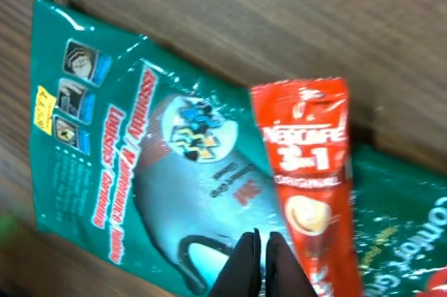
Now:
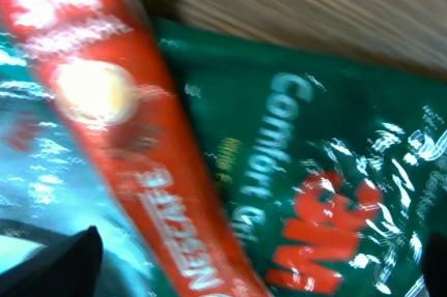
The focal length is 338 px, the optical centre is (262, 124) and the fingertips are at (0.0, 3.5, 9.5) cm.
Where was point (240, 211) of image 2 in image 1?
[379, 276]
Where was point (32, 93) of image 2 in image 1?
[260, 170]
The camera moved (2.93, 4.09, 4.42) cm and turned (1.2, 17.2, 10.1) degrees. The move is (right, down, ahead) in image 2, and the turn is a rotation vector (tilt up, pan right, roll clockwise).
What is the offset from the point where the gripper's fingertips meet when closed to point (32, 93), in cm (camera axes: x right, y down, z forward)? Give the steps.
Match in image 1: (260, 170)
Lens distortion: small
Without the rotation = (260, 170) rotated by (-1.2, -17.2, -10.1) degrees = (165, 188)
Parallax in x = 165 - 32 = 133 px
Pixels from centre = 165 - 262 = -97 px
Depth = (focal length × move right - pixels from centre × move ahead) / parallax = (338 × 2.93 - (-97) × 4.42) / 133 = (990.34 - (-428.74)) / 133 = 1419.08 / 133 = 10.7 cm
Right of the camera = (x - centre x) × depth / focal length = (32 - 262) × 10.7 / 338 = -7.3 cm
Down from the camera = (y - centre y) × depth / focal length = (93 - 124) × 10.7 / 338 = -1.0 cm
Offset = (right, down, depth) - fingertips = (-7.3, -1.0, 10.7) - (0.0, 3.5, 9.5) = (-7.3, -4.5, 1.2) cm
Between the fingers? no
